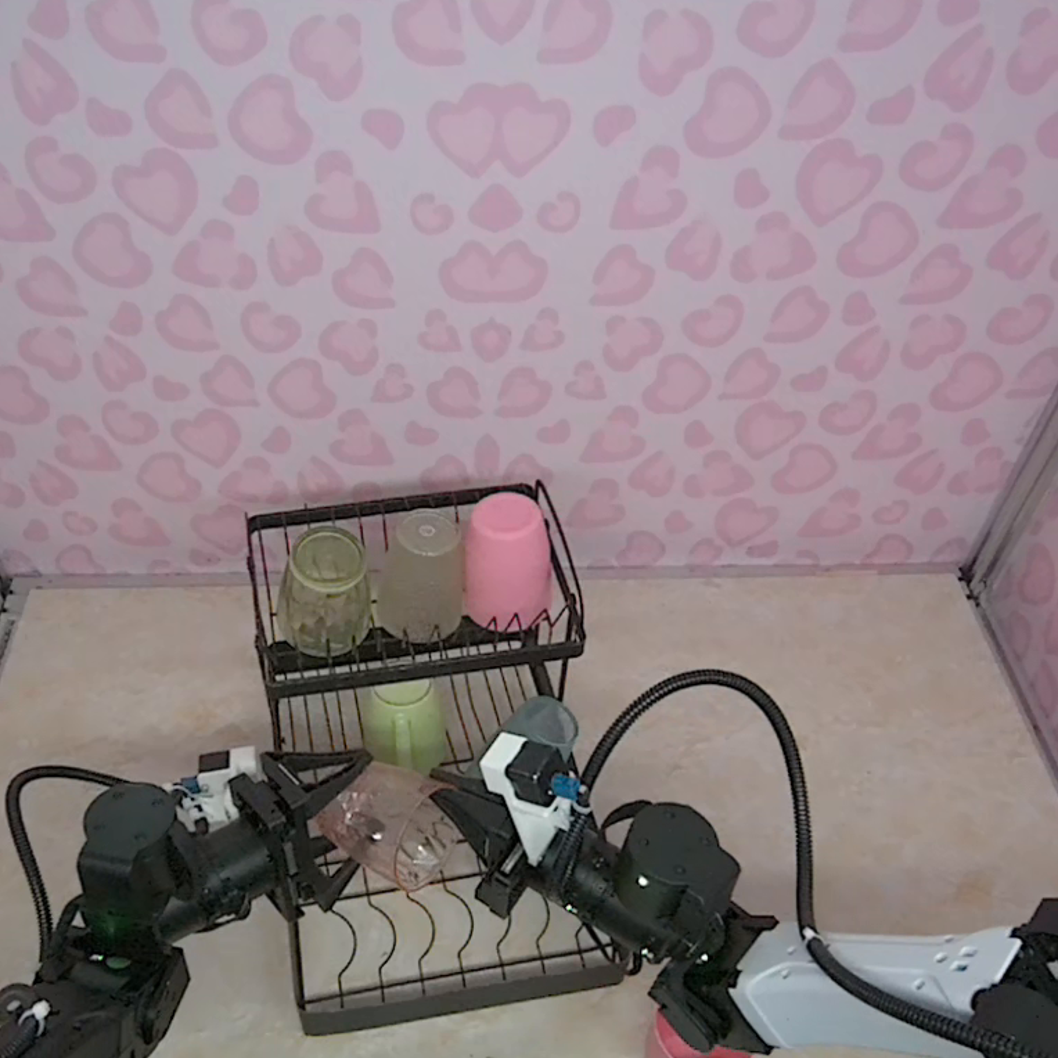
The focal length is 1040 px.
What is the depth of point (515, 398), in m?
1.081
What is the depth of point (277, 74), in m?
0.856
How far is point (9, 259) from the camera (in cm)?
96.2
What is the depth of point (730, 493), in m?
1.180
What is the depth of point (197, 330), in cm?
101.8
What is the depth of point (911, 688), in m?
1.128
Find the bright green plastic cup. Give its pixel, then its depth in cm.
(327, 605), 84.7 cm
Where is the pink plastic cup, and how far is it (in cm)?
(507, 567), 87.8 cm
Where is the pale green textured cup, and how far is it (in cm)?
(418, 575), 87.2 cm
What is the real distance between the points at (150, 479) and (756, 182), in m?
0.685
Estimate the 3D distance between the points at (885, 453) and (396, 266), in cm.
57.2
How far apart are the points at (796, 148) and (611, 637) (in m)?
0.519
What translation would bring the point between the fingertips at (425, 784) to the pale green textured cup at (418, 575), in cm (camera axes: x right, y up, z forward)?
-0.7, 16.5, 9.8
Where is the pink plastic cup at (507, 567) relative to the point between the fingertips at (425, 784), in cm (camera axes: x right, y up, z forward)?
6.8, 17.2, 10.4
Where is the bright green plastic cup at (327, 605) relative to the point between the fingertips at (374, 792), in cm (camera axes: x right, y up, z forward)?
-4.2, 14.6, 5.4
